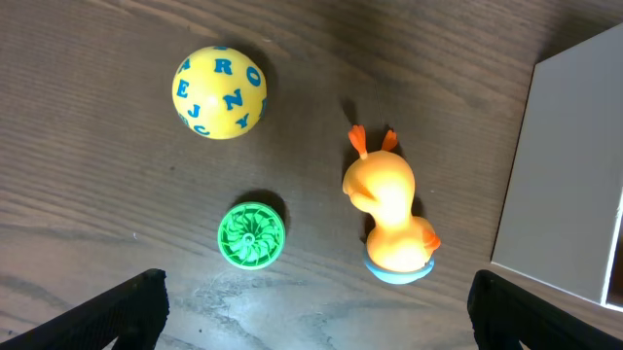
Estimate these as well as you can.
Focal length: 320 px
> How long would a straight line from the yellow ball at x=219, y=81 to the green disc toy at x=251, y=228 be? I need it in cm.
10.9 cm
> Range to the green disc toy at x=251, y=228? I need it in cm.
24.0 cm
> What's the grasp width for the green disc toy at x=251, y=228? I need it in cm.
5.0 cm
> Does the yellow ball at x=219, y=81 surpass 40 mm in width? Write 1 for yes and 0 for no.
1
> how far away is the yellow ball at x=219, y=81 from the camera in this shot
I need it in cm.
20.2 cm
